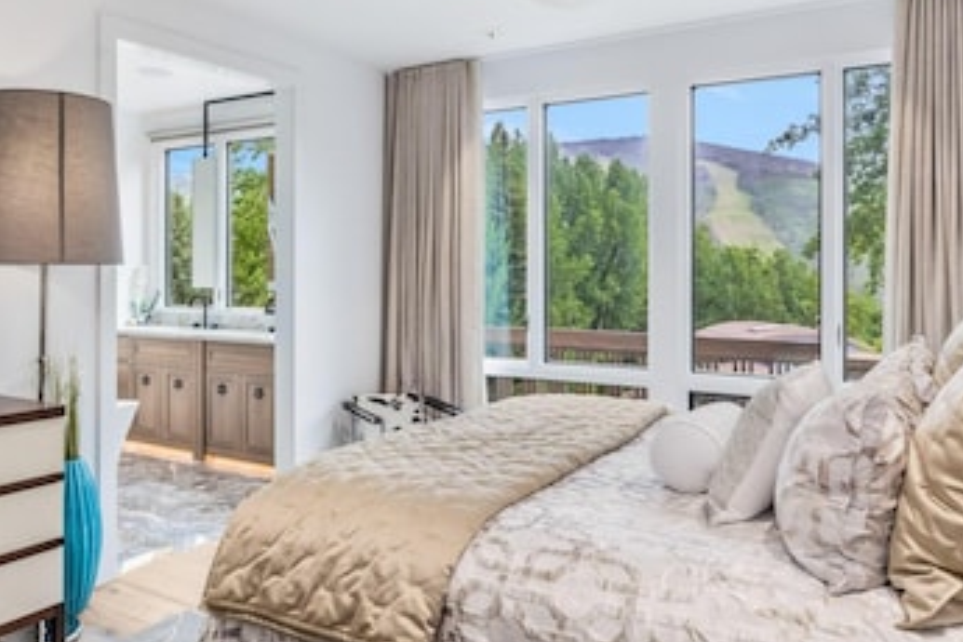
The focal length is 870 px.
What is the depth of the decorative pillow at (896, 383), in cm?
191.4
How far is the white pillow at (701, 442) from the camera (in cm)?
220.3
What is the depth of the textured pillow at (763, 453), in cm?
196.9
